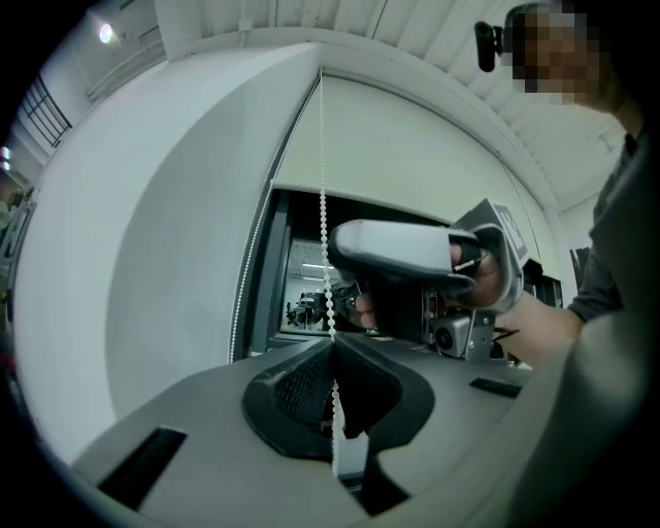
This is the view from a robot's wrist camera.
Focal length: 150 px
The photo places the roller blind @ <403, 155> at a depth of 426 mm.
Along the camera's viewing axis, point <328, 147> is 382 mm out.
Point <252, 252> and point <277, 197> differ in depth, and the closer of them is point <252, 252>.
